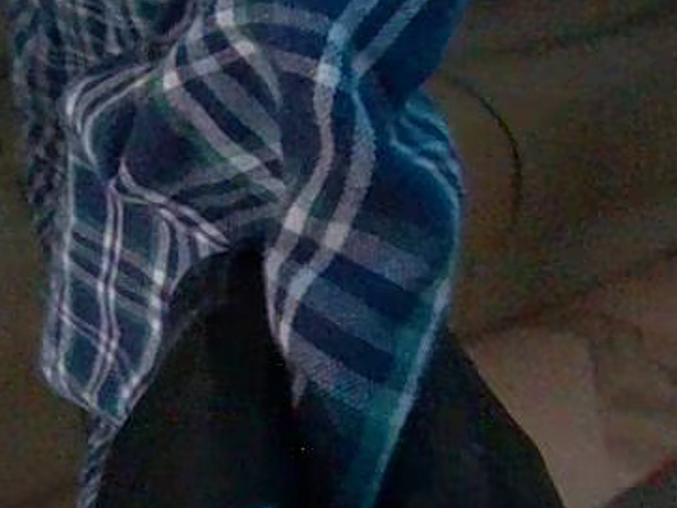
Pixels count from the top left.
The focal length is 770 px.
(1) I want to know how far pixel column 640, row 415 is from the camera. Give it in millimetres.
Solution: about 1062 mm
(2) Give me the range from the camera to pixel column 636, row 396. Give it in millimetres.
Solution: about 1086 mm
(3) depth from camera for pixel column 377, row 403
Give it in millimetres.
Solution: about 62 mm
